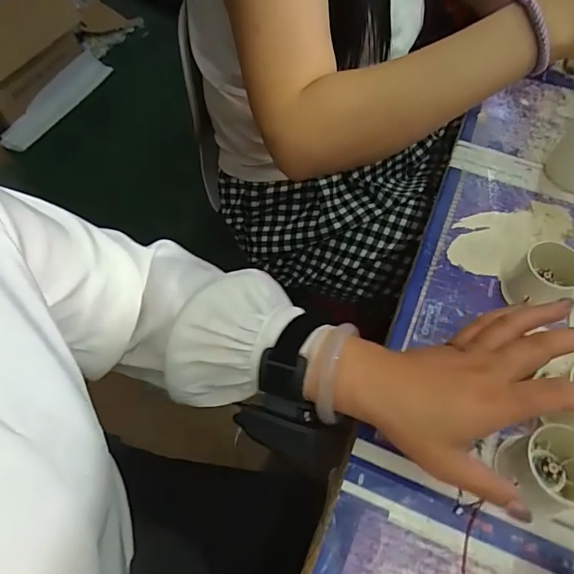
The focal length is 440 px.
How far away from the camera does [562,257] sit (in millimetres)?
369

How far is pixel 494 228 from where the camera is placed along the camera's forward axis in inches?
17.79

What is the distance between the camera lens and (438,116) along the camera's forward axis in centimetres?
36.7

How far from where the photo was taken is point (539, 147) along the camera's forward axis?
508 mm

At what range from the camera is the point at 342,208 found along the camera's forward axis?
1.889 feet

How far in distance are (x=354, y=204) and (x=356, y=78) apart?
0.782 ft

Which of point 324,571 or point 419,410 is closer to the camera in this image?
point 419,410

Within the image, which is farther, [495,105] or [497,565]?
[495,105]

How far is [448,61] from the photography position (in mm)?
334

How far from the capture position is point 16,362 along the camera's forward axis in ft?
0.734

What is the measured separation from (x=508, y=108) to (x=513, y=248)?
0.242m

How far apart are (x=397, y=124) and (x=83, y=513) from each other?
35.1 centimetres

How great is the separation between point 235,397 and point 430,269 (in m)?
0.220

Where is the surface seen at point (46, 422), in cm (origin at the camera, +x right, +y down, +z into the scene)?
(-11.7, 6.6, 22.6)

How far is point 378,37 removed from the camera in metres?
0.464

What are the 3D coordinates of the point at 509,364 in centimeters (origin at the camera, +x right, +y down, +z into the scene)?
(14.2, 4.9, 27.4)

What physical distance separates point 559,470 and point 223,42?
0.495 meters

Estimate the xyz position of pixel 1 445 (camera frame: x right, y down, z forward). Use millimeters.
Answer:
(-125, 69, 206)

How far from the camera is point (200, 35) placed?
50.0 centimetres

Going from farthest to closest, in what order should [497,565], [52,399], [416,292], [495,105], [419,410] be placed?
[495,105] → [416,292] → [497,565] → [419,410] → [52,399]

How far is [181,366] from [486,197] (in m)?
0.365

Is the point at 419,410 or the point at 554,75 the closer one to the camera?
the point at 419,410

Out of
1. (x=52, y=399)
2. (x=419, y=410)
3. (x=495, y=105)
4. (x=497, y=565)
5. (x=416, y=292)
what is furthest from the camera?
(x=495, y=105)
